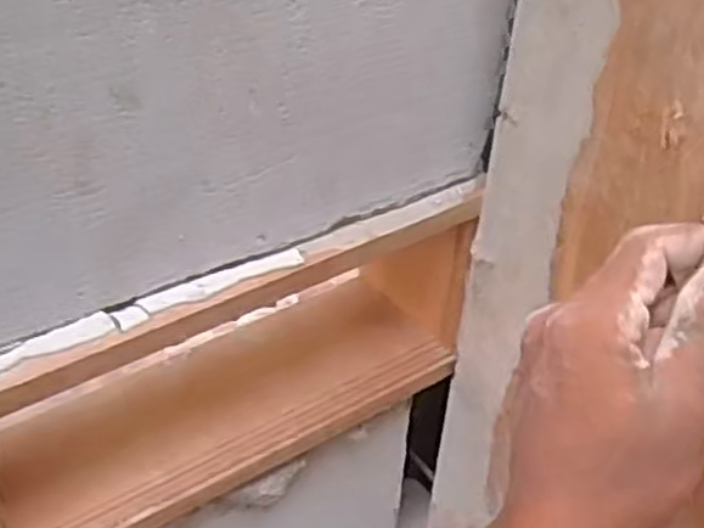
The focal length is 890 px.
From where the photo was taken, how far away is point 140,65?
0.370 metres

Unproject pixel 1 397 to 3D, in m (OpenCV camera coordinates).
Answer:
(-0.160, 0.061, 0.397)

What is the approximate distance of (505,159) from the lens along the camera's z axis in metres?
0.516

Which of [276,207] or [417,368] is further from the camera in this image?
[417,368]

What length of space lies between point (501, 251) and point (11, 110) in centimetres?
30.6

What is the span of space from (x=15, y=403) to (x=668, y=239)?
29.1 cm

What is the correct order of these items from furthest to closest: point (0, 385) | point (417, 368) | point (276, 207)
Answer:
point (417, 368) > point (276, 207) > point (0, 385)

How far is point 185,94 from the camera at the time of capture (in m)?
0.391

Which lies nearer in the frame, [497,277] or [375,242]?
[375,242]

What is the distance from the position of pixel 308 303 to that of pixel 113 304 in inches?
9.35

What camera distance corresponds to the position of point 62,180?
0.376 metres

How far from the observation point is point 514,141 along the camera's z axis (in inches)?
19.78

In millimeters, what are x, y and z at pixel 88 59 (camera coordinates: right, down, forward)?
(-106, -82, 356)

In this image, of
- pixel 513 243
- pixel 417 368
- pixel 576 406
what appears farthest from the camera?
pixel 417 368

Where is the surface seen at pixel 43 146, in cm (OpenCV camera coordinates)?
(-12.7, -4.8, 36.3)

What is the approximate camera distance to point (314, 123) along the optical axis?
0.452m

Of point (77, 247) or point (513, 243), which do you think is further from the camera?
point (513, 243)

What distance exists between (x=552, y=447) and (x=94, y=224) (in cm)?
21.8

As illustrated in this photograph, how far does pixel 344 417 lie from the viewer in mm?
581

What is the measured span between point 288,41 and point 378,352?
0.838 ft

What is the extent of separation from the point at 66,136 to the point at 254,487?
28.0 centimetres

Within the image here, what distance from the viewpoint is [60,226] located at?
387 millimetres

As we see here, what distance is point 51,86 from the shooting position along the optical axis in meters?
0.352
